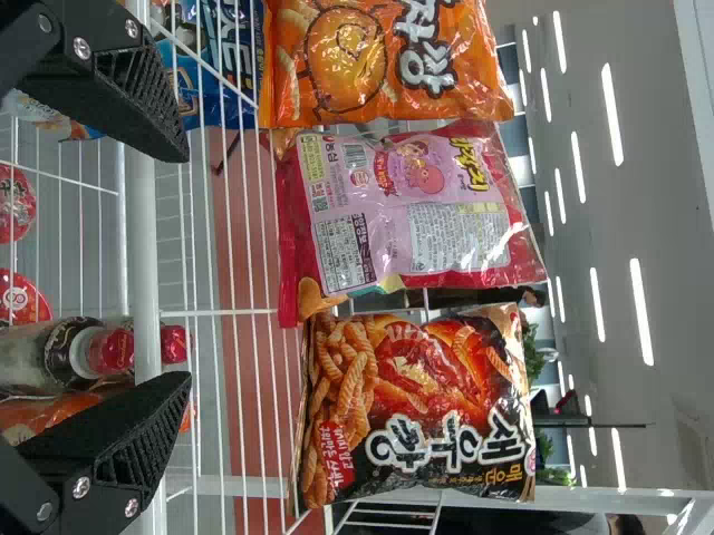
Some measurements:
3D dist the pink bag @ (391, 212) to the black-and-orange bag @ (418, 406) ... 15.5 cm
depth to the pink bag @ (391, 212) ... 34.5 cm
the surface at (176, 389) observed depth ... 14.4 cm
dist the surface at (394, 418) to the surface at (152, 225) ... 22.8 cm
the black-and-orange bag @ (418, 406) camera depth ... 34.7 cm
